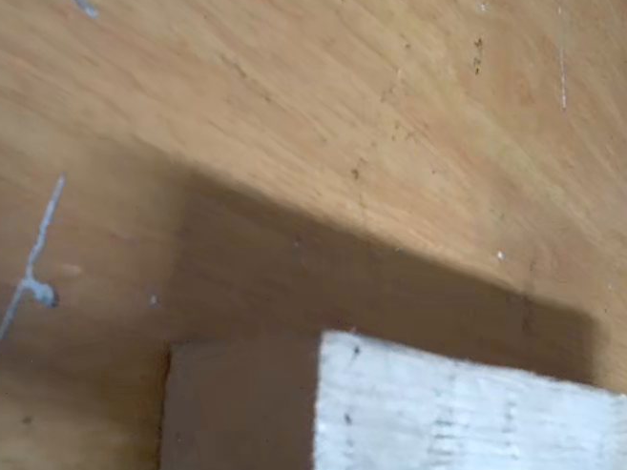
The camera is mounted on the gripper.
From where this photo was taken, how far away is the surface at x=30, y=290? Tell me briefly.
Answer: Somewhere near 0.095 metres.
Between the surface at x=577, y=156 and the surface at x=495, y=407, which is nearer the lens? Tell me briefly.
Answer: The surface at x=495, y=407 is nearer the lens.
More than 0.2 metres between the camera and the surface at x=209, y=250? Yes or no?
Answer: No.
Compute the depth of the surface at x=332, y=346 in camera coordinates. Tell me briefly.
Answer: Roughly 0.086 metres from the viewpoint.
Compare the depth of the surface at x=306, y=245 and the surface at x=160, y=258; which is closer to the camera? Tell me briefly.
Answer: The surface at x=160, y=258 is closer.
Between the surface at x=30, y=290 and the surface at x=495, y=407, what's the distance? Tell me briefly.
Answer: Close to 0.079 metres.
distance the surface at x=160, y=258 and the surface at x=332, y=346
Tell me briefly.
Answer: About 0.042 metres.
